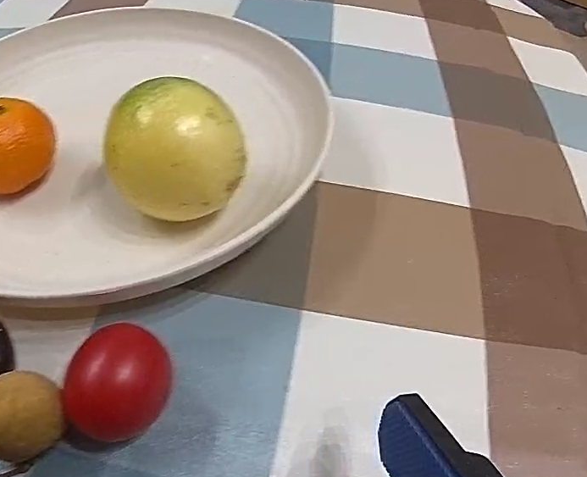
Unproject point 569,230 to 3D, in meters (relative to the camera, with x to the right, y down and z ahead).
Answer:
(0.136, -0.005, 0.228)

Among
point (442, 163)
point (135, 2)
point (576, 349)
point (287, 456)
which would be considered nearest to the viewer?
point (287, 456)

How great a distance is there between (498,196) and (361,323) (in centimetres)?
10.5

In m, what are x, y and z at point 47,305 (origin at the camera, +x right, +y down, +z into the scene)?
(-0.078, 0.021, 0.151)

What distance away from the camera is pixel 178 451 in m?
0.145

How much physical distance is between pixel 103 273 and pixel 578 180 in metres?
0.244

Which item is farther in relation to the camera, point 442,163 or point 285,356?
point 442,163

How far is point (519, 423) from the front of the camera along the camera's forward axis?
16.2 cm

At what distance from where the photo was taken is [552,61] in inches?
13.79

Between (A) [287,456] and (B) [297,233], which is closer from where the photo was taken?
(A) [287,456]

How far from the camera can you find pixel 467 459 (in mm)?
87

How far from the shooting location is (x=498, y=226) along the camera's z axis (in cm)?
22.3

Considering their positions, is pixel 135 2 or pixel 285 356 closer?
pixel 285 356

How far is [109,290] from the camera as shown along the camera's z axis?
0.149 m

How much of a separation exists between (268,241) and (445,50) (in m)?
0.218

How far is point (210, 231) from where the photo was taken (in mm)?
199

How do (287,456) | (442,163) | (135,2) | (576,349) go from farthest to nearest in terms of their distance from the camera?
(135,2)
(442,163)
(576,349)
(287,456)

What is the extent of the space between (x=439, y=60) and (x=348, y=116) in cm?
10.4

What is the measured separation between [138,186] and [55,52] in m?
0.159

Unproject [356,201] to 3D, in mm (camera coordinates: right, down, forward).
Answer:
(27, -16, 225)

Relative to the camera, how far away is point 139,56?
0.285 meters

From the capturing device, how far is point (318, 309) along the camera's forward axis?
0.608 ft
